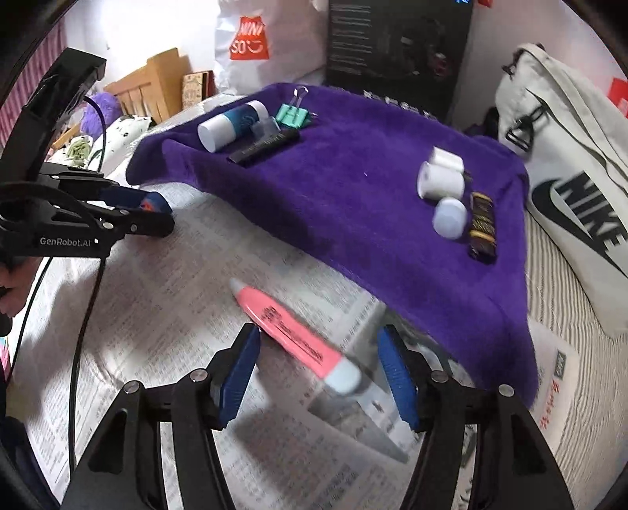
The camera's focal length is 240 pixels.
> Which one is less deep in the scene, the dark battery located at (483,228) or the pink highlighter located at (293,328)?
The pink highlighter
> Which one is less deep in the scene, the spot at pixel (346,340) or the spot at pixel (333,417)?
The spot at pixel (333,417)
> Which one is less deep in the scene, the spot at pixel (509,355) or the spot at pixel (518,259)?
The spot at pixel (509,355)
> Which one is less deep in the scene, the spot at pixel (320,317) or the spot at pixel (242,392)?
The spot at pixel (242,392)
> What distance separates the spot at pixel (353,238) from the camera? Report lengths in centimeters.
11.6 centimetres
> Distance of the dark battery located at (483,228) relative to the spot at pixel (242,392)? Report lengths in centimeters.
18.7 centimetres
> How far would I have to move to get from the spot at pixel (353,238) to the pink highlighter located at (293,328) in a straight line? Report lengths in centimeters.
5.3 centimetres
